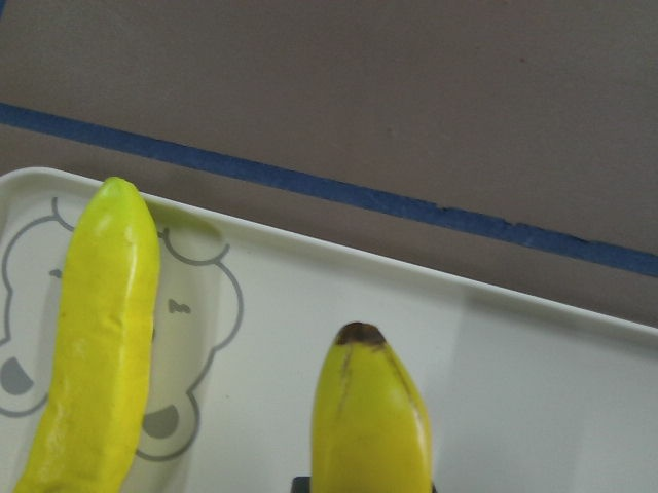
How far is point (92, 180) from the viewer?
0.711 feet

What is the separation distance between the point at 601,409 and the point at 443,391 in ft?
0.217

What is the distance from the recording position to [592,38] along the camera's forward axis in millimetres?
223

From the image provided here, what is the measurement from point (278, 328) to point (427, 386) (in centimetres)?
6.9

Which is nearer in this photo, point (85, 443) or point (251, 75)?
point (85, 443)

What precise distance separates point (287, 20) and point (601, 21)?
0.487 feet

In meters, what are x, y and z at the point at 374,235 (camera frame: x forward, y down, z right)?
(0.216, -0.006, 0.020)

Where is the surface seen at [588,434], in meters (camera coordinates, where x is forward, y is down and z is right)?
(0.200, 0.078, 0.108)

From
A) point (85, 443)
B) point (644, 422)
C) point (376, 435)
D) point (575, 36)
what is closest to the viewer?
point (376, 435)

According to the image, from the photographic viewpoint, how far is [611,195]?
213 mm

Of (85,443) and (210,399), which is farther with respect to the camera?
(210,399)

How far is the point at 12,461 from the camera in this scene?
0.209 meters

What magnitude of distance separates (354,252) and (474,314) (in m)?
0.059

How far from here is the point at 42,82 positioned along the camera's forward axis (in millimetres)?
232

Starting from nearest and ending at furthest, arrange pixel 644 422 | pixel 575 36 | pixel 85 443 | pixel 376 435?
pixel 376 435, pixel 85 443, pixel 644 422, pixel 575 36

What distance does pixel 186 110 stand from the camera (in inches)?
8.93

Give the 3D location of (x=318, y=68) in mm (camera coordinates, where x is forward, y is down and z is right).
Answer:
(227, -86, -5)

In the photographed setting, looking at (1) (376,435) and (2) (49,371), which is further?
(2) (49,371)

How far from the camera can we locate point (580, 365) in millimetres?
203

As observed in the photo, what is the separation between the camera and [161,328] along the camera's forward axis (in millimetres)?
213

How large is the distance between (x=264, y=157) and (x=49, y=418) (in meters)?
0.137

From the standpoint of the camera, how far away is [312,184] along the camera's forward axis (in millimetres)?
220

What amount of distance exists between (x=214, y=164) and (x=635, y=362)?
0.204m
